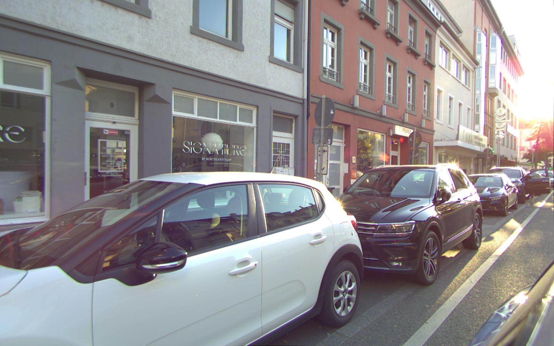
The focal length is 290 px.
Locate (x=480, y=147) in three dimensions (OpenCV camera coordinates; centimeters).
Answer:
(1435, -146, 1984)

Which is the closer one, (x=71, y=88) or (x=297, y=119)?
(x=71, y=88)

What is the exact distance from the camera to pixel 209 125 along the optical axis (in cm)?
1025

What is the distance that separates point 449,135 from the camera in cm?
1904

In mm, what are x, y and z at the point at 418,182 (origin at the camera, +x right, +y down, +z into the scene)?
(3300, 268, 6496)

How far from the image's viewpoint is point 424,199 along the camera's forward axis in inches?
162

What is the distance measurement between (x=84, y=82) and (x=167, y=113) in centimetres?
151

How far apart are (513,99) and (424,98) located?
32.0 m

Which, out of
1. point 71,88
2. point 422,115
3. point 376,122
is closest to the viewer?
point 71,88

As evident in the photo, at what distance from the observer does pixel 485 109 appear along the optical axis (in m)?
24.2

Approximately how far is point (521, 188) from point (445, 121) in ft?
19.9

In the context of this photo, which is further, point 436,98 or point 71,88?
point 436,98

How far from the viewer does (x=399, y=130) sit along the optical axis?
13.4 metres

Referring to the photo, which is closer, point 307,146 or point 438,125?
point 307,146

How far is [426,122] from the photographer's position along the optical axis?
15435 mm

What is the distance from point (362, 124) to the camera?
452 inches

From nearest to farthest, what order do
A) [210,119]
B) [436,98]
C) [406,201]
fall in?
[406,201] → [210,119] → [436,98]

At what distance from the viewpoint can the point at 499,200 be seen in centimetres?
988

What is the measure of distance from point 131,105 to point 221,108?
209 centimetres

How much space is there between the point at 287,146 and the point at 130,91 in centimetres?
482

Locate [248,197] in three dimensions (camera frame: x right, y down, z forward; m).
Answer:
(-0.32, 0.36, 3.74)

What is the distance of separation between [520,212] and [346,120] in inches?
278

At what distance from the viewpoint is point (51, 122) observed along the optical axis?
4743mm
